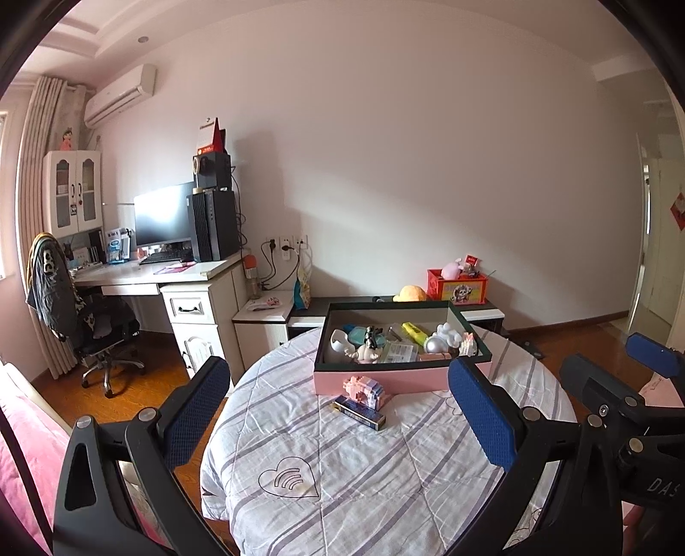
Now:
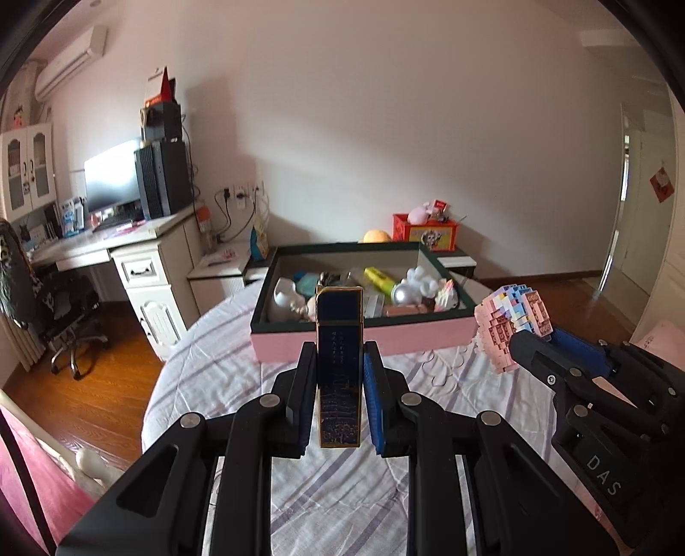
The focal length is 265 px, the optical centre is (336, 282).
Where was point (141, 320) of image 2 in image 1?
[184, 353]
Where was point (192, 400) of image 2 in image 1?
[261, 420]
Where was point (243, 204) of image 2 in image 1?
[288, 256]
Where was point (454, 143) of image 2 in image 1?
[484, 199]
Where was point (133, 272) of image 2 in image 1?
[181, 308]
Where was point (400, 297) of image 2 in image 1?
[431, 347]
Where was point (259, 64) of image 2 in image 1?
[303, 122]
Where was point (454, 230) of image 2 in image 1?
[484, 284]
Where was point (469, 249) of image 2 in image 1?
[498, 302]
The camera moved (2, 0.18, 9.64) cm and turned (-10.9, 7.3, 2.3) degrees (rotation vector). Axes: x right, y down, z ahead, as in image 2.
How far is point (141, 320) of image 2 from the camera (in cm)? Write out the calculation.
Same point in image 1: (184, 353)
Lens distortion: too large to triangulate
Estimated depth ≈ 105.0 cm
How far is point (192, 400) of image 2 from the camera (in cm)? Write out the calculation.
Same point in image 1: (261, 420)
Lens distortion: too large to triangulate
Estimated depth ≈ 24.1 cm
